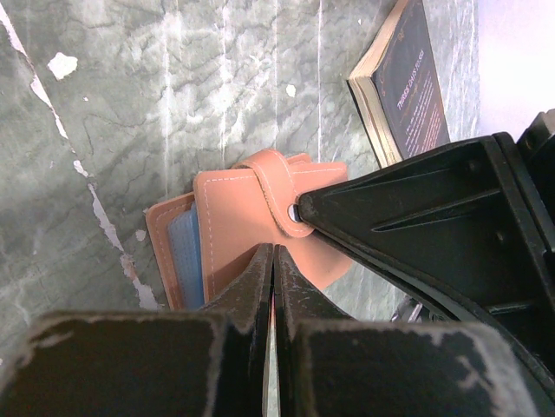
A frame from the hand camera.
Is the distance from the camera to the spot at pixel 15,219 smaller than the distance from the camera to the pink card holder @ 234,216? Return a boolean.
true
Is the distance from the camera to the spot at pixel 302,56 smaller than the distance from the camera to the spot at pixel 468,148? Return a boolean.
false
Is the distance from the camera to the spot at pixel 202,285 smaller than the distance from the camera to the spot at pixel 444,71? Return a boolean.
true
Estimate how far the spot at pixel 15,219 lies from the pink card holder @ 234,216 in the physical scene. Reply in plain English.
Straight-line distance, the pink card holder @ 234,216 to the spot at pixel 15,219: 7.1 centimetres.
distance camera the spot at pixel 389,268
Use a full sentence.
The camera sees the spot at pixel 389,268 at a depth of 13.3 centimetres.
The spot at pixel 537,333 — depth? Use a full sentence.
From the viewpoint of this photo, the spot at pixel 537,333 is 11.0 centimetres away.
